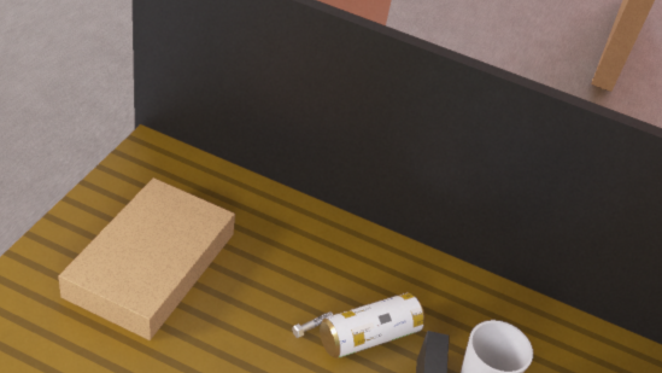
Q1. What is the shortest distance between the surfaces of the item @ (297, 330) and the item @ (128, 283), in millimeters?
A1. 150

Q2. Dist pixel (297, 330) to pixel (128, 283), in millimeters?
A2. 225

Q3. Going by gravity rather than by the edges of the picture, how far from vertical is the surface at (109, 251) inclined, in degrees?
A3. 90

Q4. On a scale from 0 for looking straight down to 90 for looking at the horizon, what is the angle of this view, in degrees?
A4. 47

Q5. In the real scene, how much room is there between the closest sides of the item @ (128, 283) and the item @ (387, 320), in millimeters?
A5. 184

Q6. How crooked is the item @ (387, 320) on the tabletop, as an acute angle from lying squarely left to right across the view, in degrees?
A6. 26

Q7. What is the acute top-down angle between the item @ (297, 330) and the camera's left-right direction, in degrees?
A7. 35

